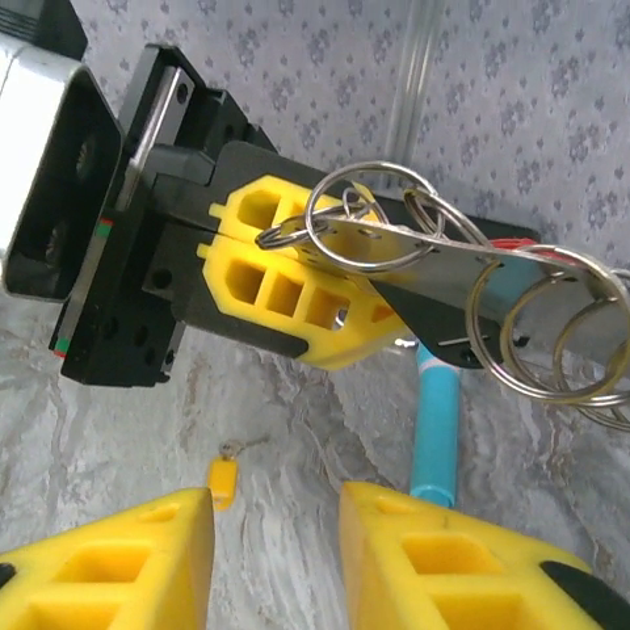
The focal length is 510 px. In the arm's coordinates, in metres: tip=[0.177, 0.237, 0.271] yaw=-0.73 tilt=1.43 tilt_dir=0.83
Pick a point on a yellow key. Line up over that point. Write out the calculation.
Yellow key: pixel (226, 475)
Spot straight below the gripper: below the image
Offset right in the image ≈ -0.021 m
Offset up in the image ≈ 0.205 m
Image right, in the arm's axes = (cos(yaw), sin(yaw)) = (cos(-0.73), sin(-0.73)) = (0.745, -0.667)
Image up, in the arm's axes = (-sin(yaw), cos(yaw)) = (0.667, 0.745)
Move = offset right × image right + offset up × image up = -0.021 × (0.745, -0.667) + 0.205 × (0.667, 0.745) = (0.121, 0.167) m
Goal = tip + move = (0.177, 0.237) + (0.121, 0.167) = (0.298, 0.404) m
Length of the move = √(0.121² + 0.167²) = 0.206 m
Already lined up (within 0.02 m)? 0.206 ≥ 0.02, so no
